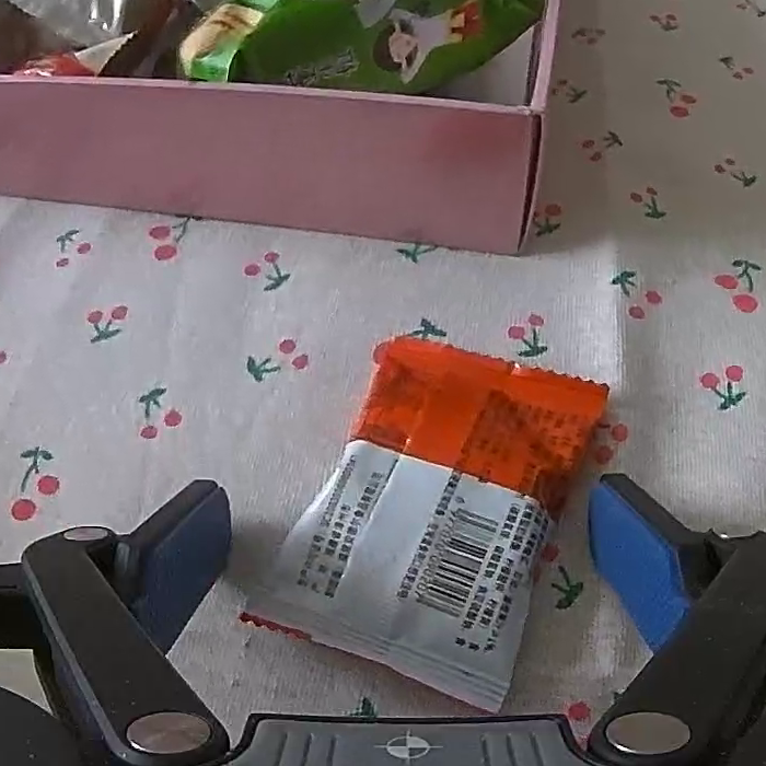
**Left or right: which way does the orange-and-white snack packet at (464, 483) travel to reach the pink box at (155, 146) in this shot?**
left

**Is the orange-and-white snack packet at (464, 483) narrower than a width of 0.024 m? True or false?**
false

**Considering only the vertical axis of the image, is the pink box at (155, 146) down or up from the orange-and-white snack packet at (464, 483)?**
up

